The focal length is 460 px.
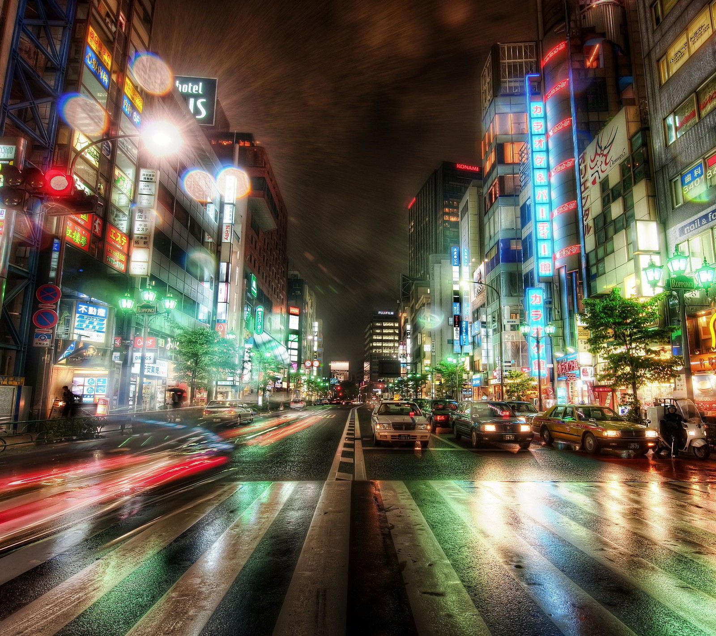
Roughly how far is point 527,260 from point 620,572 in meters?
50.2

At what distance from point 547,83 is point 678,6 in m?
23.3

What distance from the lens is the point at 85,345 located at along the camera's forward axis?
27.0 metres

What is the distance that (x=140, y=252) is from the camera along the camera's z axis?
3153 centimetres

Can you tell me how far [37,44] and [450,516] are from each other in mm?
27930

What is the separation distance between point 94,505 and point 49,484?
3.04m

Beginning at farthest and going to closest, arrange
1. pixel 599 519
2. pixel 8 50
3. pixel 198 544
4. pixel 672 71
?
pixel 672 71 > pixel 8 50 > pixel 599 519 > pixel 198 544

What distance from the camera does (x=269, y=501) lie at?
780cm

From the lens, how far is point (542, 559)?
5.07 m

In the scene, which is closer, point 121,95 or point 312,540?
point 312,540

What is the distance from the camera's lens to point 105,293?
28.5 meters

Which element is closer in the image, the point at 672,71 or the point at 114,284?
the point at 672,71

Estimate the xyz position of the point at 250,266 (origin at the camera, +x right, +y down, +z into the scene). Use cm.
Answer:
(-1753, -834, 7500)

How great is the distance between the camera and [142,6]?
33.7 m

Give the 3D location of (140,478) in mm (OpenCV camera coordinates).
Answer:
(-4852, 3586, 10266)

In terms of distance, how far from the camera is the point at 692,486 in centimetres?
975

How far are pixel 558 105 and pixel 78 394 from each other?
4526cm

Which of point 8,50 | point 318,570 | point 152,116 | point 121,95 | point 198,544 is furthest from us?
point 152,116

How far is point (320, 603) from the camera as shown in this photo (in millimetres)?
3842

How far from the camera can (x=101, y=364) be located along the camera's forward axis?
28.6 metres

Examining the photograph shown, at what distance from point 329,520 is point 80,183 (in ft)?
83.3

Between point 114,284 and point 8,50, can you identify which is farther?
point 114,284

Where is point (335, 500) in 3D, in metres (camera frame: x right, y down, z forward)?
(-0.39, 3.13, 7.88)
